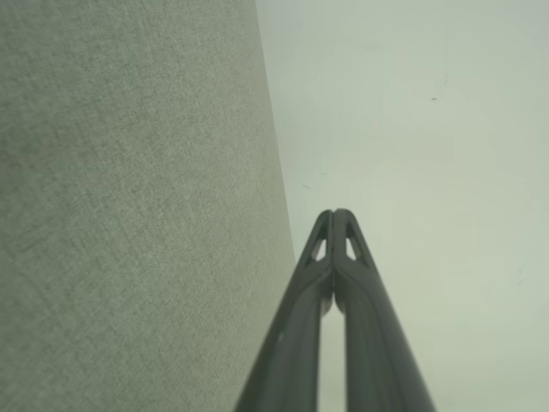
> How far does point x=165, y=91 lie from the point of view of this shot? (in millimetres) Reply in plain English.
The photo places point x=165, y=91 at a depth of 229 millimetres.
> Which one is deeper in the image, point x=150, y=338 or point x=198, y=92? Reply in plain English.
Of point x=198, y=92 and point x=150, y=338, the one with the larger depth is point x=198, y=92.
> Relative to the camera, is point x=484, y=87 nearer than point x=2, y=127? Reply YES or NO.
NO
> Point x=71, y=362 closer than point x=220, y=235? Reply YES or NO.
YES
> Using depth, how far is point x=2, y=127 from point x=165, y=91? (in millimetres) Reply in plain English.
distance from point x=2, y=127 to point x=165, y=91 is roughly 111 millimetres
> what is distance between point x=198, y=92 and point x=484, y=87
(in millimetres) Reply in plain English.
Straight-line distance, point x=198, y=92 to point x=484, y=87: 401 millimetres.
